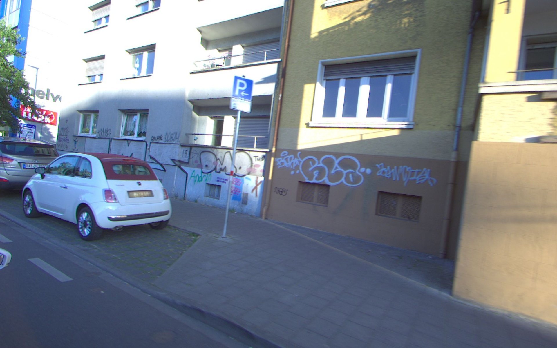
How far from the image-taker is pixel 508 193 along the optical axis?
3.84 m

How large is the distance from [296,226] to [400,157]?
3.30 m

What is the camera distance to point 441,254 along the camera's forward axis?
6.27 meters

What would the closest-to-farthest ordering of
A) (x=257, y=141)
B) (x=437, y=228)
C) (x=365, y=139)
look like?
(x=437, y=228), (x=365, y=139), (x=257, y=141)

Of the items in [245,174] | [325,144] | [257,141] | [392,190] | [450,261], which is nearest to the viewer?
[450,261]

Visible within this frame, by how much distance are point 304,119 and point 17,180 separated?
790 centimetres

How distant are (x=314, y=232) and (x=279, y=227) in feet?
3.13

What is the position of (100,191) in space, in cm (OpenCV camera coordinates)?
(-315, 16, 503)

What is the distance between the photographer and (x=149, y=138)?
40.2 ft

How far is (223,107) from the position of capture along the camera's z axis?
1158cm

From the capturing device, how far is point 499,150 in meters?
3.90

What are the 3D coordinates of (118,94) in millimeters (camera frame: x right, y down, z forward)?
(-7699, -3993, 13664)

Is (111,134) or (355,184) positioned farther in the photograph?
(111,134)

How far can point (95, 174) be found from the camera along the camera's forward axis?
518cm

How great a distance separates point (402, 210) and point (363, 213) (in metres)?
0.91

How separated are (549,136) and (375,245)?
3929 mm

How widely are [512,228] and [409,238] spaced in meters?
3.01

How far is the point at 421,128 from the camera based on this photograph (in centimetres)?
678

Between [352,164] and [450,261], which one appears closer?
[450,261]

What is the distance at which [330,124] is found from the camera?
7911 millimetres

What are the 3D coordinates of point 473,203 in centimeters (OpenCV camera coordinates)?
(273, 29, 403)

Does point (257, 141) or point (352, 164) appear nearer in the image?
point (352, 164)

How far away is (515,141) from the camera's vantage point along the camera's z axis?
3874mm
